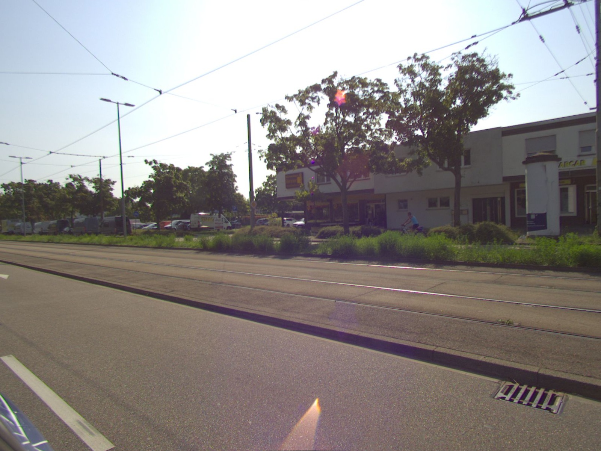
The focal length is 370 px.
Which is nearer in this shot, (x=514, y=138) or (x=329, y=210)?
(x=514, y=138)

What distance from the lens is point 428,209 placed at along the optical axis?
1221 inches

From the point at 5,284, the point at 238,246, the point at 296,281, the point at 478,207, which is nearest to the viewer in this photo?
the point at 296,281

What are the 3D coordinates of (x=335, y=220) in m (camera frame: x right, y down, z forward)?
(3.51, -0.47, 37.81)

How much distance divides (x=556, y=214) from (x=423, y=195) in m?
13.6

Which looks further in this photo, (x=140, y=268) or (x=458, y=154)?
(x=458, y=154)

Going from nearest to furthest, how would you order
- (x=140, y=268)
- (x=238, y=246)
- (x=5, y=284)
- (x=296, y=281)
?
(x=296, y=281) → (x=5, y=284) → (x=140, y=268) → (x=238, y=246)

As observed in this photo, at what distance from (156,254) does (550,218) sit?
19.4 meters

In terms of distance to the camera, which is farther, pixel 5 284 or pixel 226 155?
pixel 226 155

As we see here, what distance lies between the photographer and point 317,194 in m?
33.3

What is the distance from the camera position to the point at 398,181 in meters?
30.4

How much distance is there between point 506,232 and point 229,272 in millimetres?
14772

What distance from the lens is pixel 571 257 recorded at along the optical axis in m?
9.05

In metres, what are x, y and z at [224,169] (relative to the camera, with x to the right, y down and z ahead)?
(-9.64, -6.90, 47.50)

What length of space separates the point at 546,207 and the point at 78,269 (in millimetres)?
20458

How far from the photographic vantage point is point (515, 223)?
2669 centimetres

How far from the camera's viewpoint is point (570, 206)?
81.0 ft

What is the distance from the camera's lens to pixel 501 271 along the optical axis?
9234 mm

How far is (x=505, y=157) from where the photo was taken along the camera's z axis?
82.7 ft

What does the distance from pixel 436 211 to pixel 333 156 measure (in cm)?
1130

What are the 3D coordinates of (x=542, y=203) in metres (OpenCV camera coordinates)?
(11.72, -1.05, 17.92)

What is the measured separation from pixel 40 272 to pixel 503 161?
87.5 feet

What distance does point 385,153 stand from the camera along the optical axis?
28.1 metres
